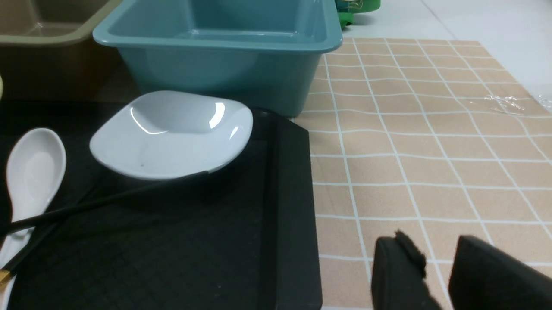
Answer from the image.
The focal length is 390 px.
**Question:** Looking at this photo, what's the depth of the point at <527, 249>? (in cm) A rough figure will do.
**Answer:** ~29cm

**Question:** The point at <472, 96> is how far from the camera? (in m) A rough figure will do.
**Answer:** ~0.48m

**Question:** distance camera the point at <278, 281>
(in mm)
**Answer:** ~232mm

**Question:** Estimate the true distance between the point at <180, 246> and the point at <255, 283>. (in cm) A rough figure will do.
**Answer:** ~6cm

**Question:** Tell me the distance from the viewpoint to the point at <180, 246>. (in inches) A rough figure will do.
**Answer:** ~11in

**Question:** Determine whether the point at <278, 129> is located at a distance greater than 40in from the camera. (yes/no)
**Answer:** no

